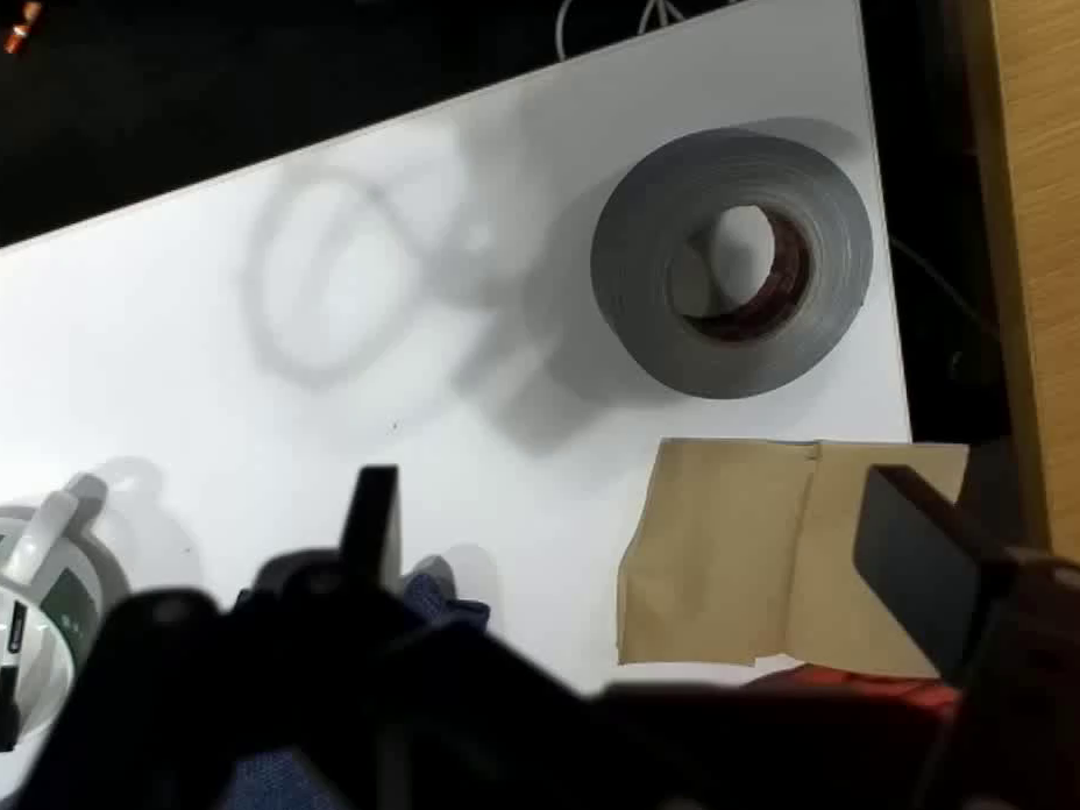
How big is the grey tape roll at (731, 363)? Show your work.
True size ≈ 14.9 cm
Edges: (624, 349), (840, 169)
Size in the image = √((840 − 624)² + (349 − 169)²) = 281 px
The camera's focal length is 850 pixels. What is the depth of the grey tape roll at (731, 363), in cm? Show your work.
Depth = focal length × true size ÷ size in the image = 850 × 14.9 ÷ 281 = 45.1 cm
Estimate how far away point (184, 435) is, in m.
0.53
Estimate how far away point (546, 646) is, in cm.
62.0
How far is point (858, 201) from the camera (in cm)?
46.9
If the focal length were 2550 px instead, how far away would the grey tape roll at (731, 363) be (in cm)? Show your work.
Depth = focal length × true size ÷ size in the image = 2550 × 14.9 ÷ 281 = 135.2 cm
